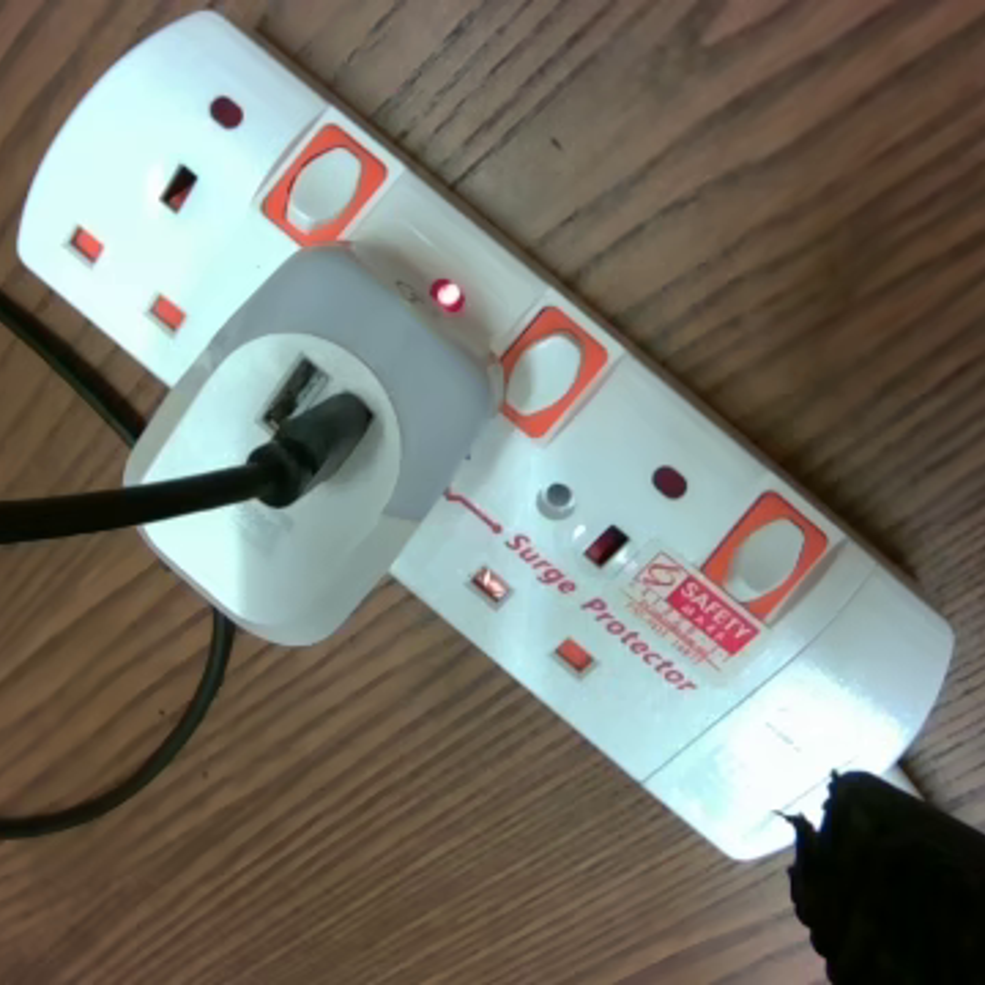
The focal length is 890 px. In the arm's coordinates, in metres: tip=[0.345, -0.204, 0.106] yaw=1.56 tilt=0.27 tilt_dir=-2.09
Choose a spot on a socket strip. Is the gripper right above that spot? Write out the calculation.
Socket strip: pixel (622, 551)
Going straight down, the gripper lands at: (497, 538)
Offset right in the picture ≈ 0.024 m
Offset up in the picture ≈ 0.000 m
Picture right, in the arm's axes = (cos(yaw), sin(yaw)) = (cos(1.56), sin(1.56)) = (0.011, 1.000)
Picture up, in the arm's axes = (-sin(yaw), cos(yaw)) = (-1.000, 0.011)
Move = offset right × picture right + offset up × picture up = 0.024 × (0.011, 1.000) + 0.000 × (-1.000, 0.011) = (0.000, 0.024) m
Goal = tip + move = (0.345, -0.204) + (0.000, 0.024) = (0.345, -0.180) m
Length of the move = √(0.000² + 0.024²) = 0.024 m
Lined up (within 0.02 m)? 0.024 ≥ 0.02, so no
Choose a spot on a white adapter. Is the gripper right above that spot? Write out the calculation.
White adapter: pixel (324, 337)
Going straight down, the gripper lands at: (497, 538)
Offset right in the picture ≈ -0.024 m
Offset up in the picture ≈ 0.043 m
Picture right, in the arm's axes = (cos(yaw), sin(yaw)) = (cos(1.56), sin(1.56)) = (0.011, 1.000)
Picture up, in the arm's axes = (-sin(yaw), cos(yaw)) = (-1.000, 0.011)
Move = offset right × picture right + offset up × picture up = -0.024 × (0.011, 1.000) + 0.043 × (-1.000, 0.011) = (-0.043, -0.024) m
Goal = tip + move = (0.345, -0.204) + (-0.043, -0.024) = (0.302, -0.228) m
Length of the move = √((-0.043)² + (-0.024)²) = 0.049 m
Lined up (within 0.02 m)? 0.049 ≥ 0.02, so no
